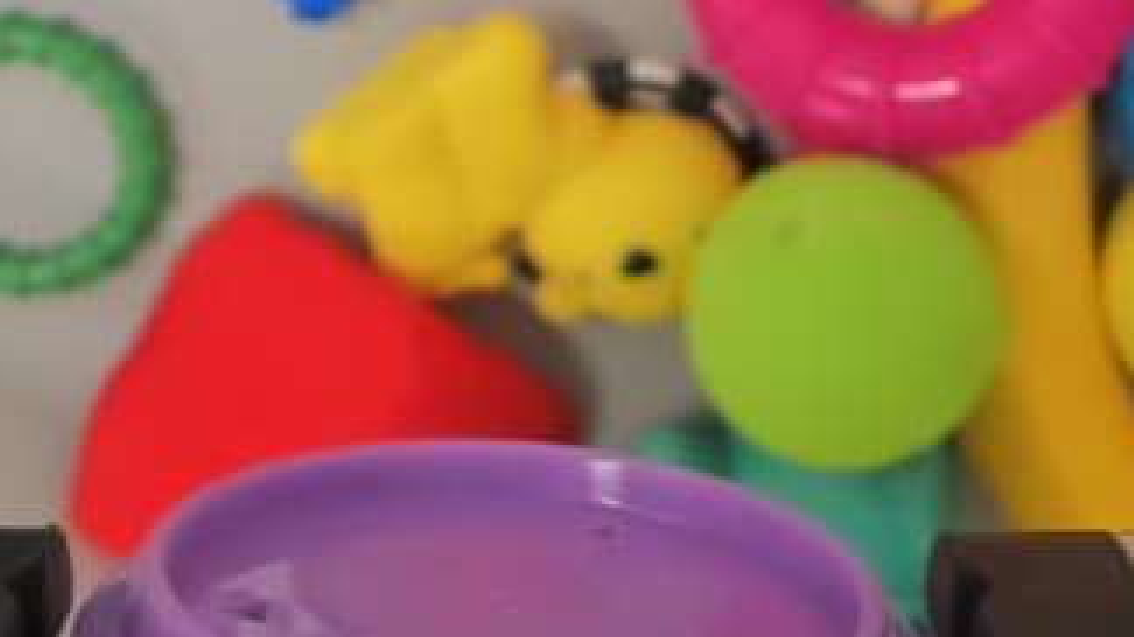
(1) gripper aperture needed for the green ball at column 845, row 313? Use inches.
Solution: ~2.2 inches
